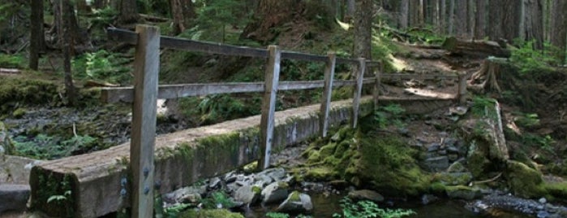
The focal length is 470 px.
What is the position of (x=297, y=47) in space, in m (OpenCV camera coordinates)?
(0.45, -2.01, 15.27)

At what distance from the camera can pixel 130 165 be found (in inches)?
130

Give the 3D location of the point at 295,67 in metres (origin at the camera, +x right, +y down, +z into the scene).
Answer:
(0.37, -1.26, 14.33)

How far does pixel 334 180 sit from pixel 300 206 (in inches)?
74.5

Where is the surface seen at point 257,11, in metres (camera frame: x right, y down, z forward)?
(-0.94, -3.52, 16.91)

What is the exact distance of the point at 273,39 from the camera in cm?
1600

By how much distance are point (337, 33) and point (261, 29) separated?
104 inches

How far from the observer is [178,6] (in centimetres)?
1973

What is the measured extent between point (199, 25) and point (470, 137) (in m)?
9.38

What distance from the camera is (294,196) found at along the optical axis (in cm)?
854

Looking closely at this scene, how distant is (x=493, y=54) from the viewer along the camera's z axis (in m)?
16.6

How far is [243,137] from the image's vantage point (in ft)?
16.5

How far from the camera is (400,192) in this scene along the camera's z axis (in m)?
9.42

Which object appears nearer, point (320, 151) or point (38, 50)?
point (320, 151)

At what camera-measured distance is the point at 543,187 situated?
930cm

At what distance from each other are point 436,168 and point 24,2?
2248 cm

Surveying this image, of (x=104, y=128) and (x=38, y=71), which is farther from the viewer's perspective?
(x=38, y=71)

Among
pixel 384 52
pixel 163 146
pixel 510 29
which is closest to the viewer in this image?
pixel 163 146

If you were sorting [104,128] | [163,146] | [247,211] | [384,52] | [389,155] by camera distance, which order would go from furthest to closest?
[384,52] → [104,128] → [389,155] → [247,211] → [163,146]

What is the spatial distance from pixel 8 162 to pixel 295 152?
23.6 feet

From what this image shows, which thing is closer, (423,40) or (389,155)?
(389,155)

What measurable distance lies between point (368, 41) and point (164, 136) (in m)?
8.91

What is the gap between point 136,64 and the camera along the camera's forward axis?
10.5ft
